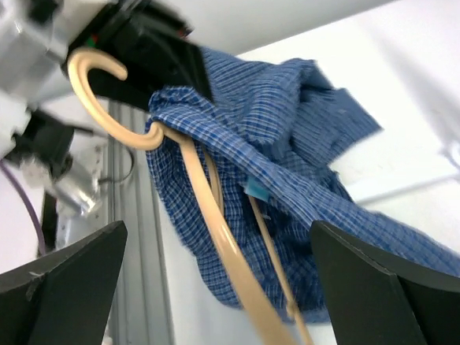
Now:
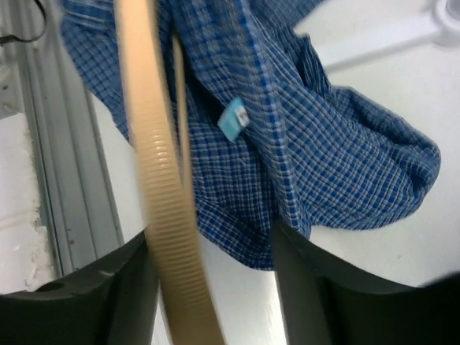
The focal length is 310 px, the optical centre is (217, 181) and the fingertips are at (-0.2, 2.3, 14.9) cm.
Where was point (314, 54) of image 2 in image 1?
[342, 188]
